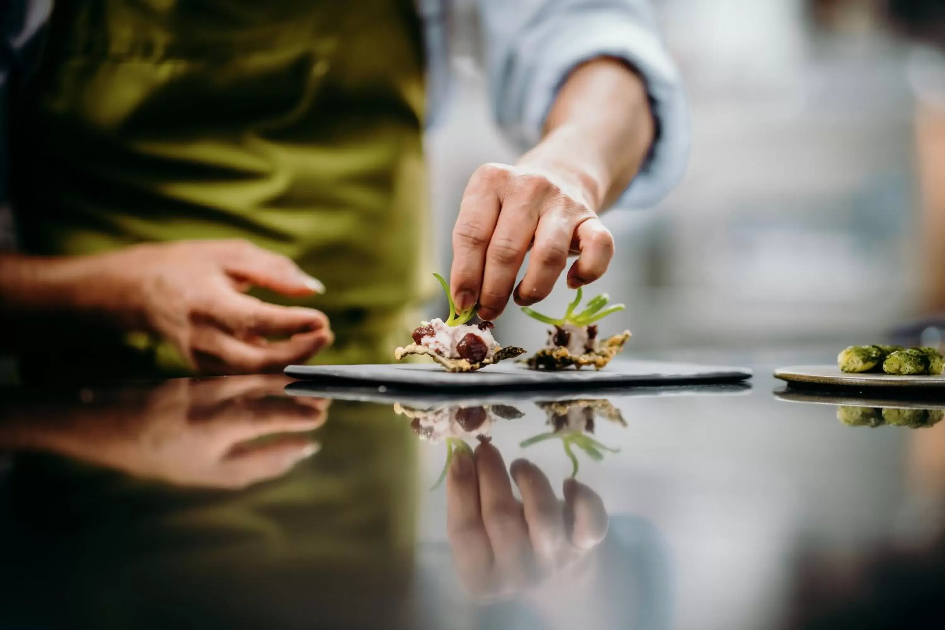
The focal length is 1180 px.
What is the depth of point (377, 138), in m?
0.838
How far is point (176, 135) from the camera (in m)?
0.793
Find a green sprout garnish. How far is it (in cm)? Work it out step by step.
Pixel: (581, 316)
Endpoints: (523, 312), (625, 306)
Size in pixels = √((625 - 523)² + (312 - 306)²) = 102 px
True size ≈ 5.1 cm
Distance from the camera = focal length × true size / size in pixels = 1180 × 5.1 / 102 = 59.0 cm
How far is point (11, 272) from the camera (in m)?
0.759
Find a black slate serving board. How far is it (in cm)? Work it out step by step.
Pixel: (520, 375)
Endpoints: (289, 375), (750, 375)
Size in pixels = 750 - 289 = 461 px
True size ≈ 21.4 cm
Distance from the camera = focal length × true size / size in pixels = 1180 × 21.4 / 461 = 54.8 cm
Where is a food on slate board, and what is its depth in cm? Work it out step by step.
Pixel: (457, 341)
Endpoints: (413, 332), (524, 353)
Size in pixels = √((524 - 413)² + (353 - 332)²) = 113 px
True size ≈ 5.3 cm
Distance from the camera = focal length × true size / size in pixels = 1180 × 5.3 / 113 = 55.3 cm
